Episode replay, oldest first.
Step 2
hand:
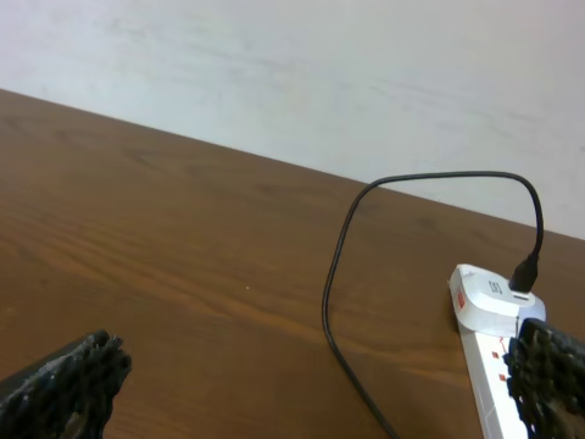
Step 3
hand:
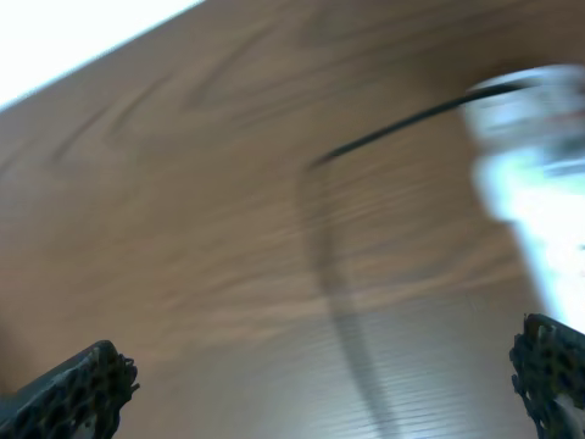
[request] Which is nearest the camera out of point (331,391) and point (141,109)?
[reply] point (331,391)
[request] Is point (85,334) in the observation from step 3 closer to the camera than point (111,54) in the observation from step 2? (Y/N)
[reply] Y
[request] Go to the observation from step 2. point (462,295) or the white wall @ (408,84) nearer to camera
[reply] point (462,295)
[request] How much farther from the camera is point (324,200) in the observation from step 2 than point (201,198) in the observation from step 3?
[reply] 13.6 centimeters
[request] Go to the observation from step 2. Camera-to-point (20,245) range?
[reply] 36.1 centimeters
